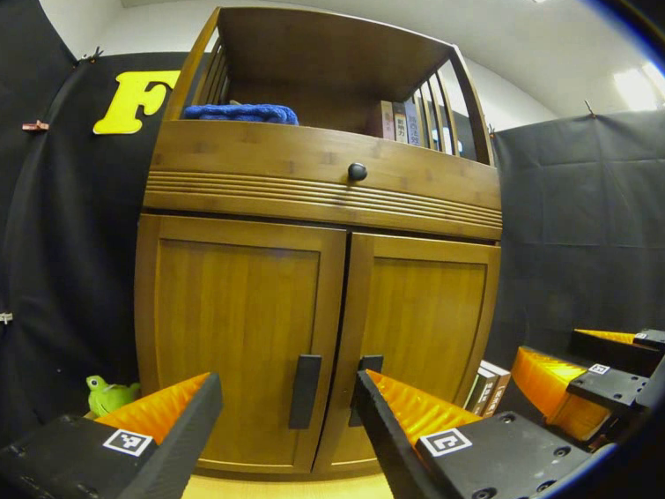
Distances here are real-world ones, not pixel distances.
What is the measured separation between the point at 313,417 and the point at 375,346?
0.161 m

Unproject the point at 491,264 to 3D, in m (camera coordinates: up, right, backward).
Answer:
(-0.028, 0.268, -0.417)

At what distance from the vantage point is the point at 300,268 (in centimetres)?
36.1

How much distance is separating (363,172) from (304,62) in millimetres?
567

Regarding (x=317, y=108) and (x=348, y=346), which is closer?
(x=348, y=346)

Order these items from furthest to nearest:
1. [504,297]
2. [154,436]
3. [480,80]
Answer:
[480,80], [504,297], [154,436]

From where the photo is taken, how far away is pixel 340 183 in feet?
1.219

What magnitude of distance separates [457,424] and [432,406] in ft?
0.068

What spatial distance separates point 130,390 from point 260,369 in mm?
353

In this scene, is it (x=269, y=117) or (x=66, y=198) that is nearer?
(x=269, y=117)

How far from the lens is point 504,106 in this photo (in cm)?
120.2

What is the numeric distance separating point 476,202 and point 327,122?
1.878 feet

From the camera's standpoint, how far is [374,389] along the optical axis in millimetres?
132

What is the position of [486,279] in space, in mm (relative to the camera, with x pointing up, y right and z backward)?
(-57, 258, -416)

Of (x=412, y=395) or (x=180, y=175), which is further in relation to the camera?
(x=180, y=175)

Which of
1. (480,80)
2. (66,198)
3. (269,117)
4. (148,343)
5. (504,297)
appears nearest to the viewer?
(148,343)

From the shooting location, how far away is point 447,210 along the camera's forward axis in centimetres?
39.9

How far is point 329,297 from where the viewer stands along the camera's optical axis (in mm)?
370

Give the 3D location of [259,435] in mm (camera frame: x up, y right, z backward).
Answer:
(-340, -101, -346)

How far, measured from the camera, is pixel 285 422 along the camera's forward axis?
35.5cm

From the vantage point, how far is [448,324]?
40.9cm

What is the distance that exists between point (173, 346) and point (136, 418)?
0.282 m

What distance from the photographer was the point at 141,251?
30.0cm
